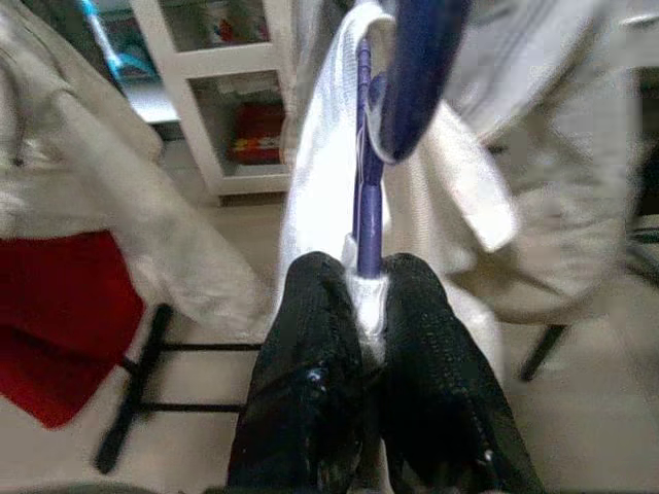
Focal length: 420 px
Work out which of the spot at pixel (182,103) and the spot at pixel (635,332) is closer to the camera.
spot at pixel (635,332)
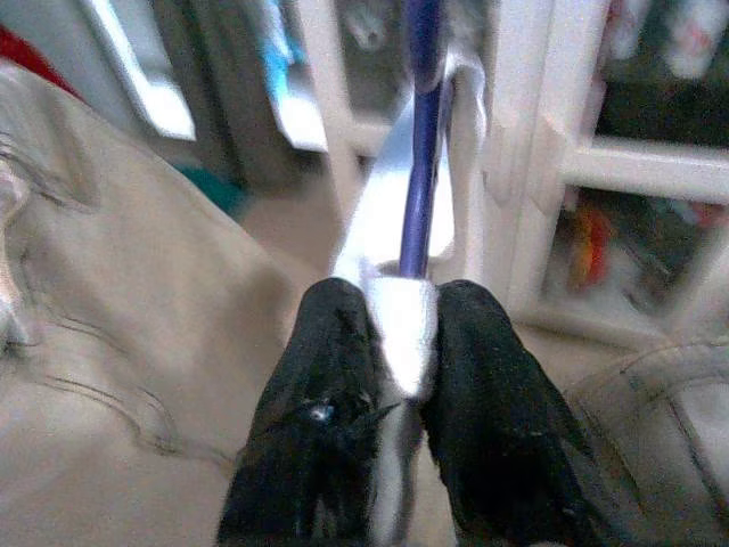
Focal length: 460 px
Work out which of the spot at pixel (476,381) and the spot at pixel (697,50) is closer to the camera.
spot at pixel (476,381)
